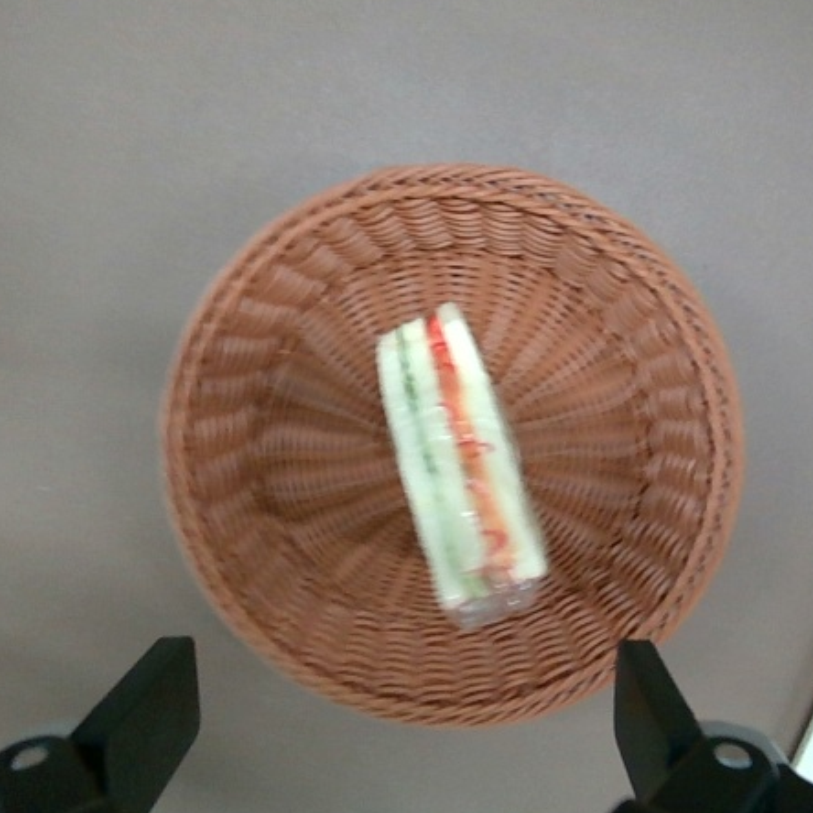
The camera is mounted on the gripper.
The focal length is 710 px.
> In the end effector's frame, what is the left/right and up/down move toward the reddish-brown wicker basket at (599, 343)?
right: 87 mm, up: 57 mm
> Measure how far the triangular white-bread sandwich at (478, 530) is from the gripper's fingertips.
approx. 138 mm
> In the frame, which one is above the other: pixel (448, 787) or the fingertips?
the fingertips
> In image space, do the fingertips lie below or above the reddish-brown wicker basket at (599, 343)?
below
